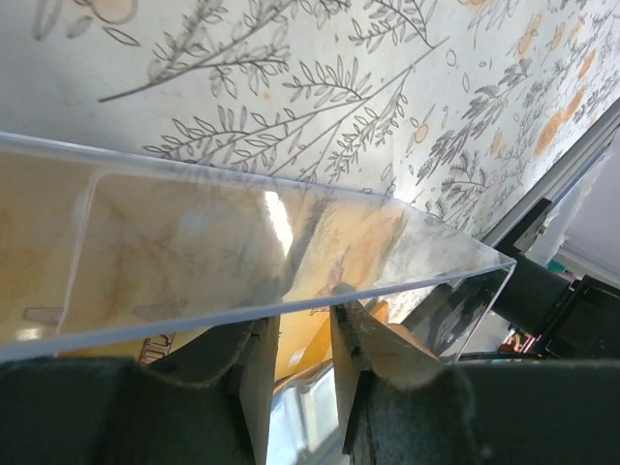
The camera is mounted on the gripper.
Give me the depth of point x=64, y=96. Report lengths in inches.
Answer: 3.3 inches
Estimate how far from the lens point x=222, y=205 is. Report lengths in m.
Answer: 0.128 meters
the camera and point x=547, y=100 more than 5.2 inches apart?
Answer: Yes
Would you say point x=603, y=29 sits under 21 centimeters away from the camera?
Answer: No
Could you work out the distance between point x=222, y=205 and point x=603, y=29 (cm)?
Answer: 32.9 centimeters
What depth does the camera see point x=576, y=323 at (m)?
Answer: 0.347 meters
